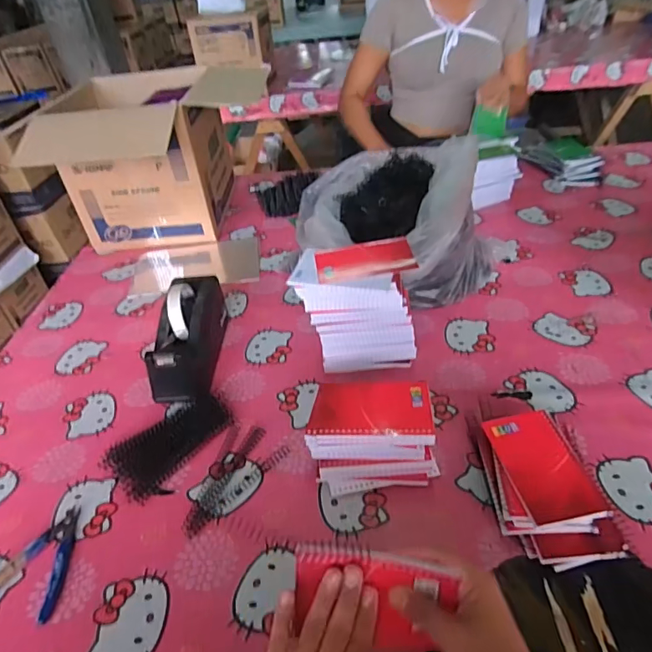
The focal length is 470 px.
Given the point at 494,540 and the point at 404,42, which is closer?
the point at 494,540

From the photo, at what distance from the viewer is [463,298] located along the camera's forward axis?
0.811 metres

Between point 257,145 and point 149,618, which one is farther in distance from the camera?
point 257,145

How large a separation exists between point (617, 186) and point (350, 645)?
1.150m

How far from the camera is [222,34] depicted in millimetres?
2012

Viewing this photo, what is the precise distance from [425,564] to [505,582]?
0.495ft

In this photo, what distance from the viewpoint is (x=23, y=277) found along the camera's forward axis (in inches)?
88.07

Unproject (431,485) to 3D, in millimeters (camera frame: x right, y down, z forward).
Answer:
(124, 187, 552)

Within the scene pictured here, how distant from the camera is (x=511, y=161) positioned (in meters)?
1.056

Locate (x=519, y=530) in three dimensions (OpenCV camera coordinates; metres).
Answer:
(0.197, 0.209, 0.479)

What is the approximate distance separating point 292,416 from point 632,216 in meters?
0.867

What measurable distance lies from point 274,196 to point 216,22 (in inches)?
51.84

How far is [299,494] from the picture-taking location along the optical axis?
55.8 cm

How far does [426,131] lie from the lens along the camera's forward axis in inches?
51.39

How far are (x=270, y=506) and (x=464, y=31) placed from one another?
47.81 inches

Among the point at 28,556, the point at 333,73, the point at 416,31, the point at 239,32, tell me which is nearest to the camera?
the point at 28,556

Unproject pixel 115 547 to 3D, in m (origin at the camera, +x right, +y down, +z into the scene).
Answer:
(-0.236, 0.248, 0.527)

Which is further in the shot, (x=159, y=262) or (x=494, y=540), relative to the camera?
(x=159, y=262)

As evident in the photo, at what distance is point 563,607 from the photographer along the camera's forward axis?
44.5 centimetres

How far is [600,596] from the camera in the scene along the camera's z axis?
17.66 inches

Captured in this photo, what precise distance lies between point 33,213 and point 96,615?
2.425m

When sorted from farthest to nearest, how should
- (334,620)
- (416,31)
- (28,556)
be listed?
(416,31) > (28,556) > (334,620)

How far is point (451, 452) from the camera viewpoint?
0.582m
